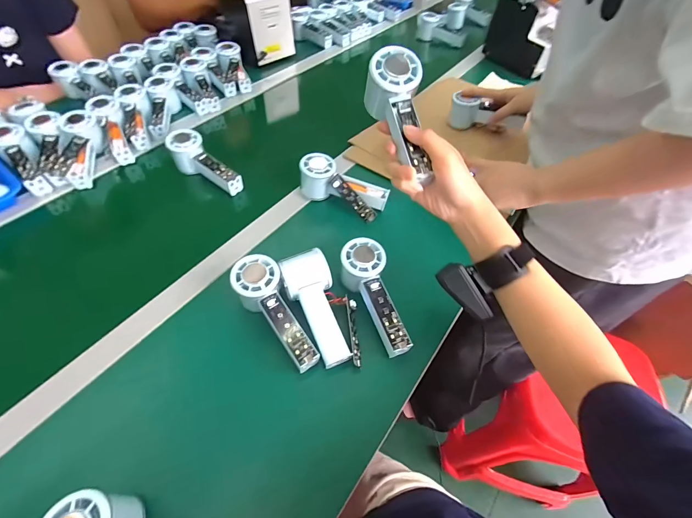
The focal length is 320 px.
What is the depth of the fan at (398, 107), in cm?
37.0
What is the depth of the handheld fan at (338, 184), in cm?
53.0
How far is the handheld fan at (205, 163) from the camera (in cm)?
56.7
